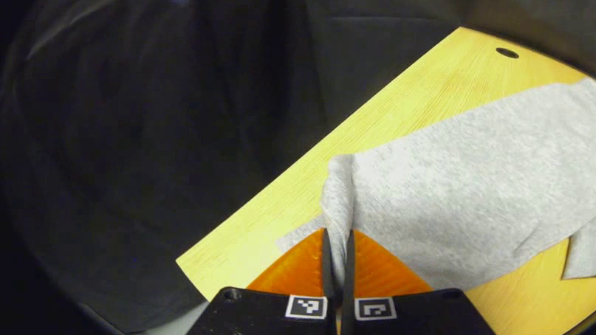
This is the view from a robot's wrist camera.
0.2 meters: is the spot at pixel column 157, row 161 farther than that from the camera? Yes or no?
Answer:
yes
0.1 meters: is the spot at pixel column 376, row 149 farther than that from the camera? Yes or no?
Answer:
yes
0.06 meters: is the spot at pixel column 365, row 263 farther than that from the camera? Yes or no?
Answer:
yes
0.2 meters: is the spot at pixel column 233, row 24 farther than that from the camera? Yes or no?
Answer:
yes
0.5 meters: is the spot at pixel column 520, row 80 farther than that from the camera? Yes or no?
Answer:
no
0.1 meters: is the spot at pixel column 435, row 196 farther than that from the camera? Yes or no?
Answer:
yes
